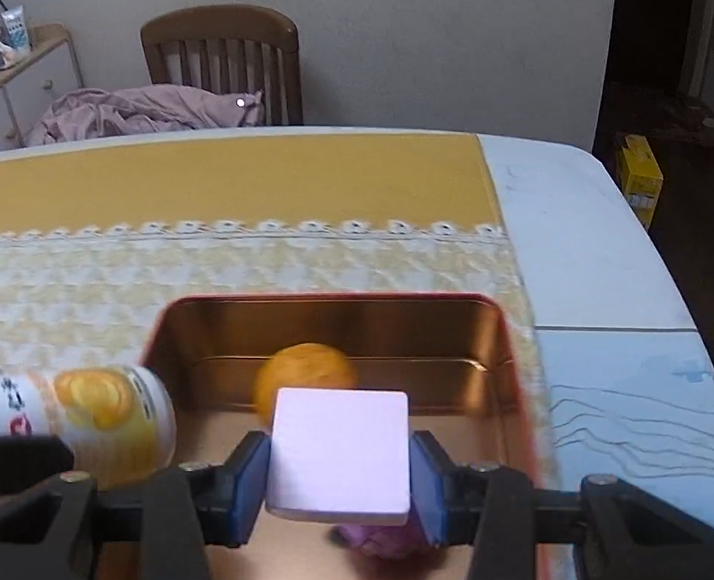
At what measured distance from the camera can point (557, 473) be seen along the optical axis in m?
0.270

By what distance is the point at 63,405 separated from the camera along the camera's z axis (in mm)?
154

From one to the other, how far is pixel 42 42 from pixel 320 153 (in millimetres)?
1018

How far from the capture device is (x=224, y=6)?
1.027 m

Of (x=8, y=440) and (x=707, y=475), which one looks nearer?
(x=8, y=440)

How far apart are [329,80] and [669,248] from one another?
3.971ft

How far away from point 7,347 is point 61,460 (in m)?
0.287

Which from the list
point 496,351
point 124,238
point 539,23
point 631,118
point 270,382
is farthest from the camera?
point 631,118

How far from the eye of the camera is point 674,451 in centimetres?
27.4

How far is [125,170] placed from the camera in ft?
1.769

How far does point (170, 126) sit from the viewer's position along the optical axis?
103.3cm

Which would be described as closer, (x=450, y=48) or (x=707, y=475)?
(x=707, y=475)

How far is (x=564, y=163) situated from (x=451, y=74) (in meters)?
0.769

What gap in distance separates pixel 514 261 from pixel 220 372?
0.229m

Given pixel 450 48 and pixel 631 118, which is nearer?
pixel 450 48

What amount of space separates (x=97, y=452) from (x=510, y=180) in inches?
17.04

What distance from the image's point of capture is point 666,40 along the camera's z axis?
2.405 m

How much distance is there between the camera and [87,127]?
3.176 ft

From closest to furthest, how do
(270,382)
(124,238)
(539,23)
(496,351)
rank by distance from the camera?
(270,382), (496,351), (124,238), (539,23)

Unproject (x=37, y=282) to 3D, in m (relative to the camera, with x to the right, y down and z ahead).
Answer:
(-0.275, -0.010, 0.412)

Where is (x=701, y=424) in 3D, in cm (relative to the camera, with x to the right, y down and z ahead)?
(21.7, 8.1, 28.5)

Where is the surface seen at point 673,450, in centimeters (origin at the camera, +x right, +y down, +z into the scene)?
(18.9, 9.3, 27.5)

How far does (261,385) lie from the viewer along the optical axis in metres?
0.263
